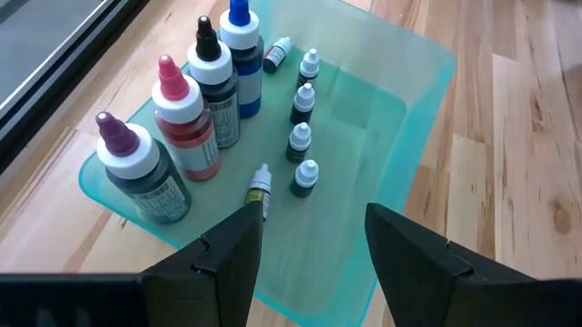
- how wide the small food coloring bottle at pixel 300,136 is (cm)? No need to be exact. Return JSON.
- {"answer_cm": 2}
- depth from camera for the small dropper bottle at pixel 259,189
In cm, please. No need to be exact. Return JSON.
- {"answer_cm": 24}
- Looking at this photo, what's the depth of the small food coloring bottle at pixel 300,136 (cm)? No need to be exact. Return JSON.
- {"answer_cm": 24}
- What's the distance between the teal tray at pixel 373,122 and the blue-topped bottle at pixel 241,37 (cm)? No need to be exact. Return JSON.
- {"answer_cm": 16}
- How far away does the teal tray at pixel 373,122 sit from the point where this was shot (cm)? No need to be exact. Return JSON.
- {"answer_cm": 30}
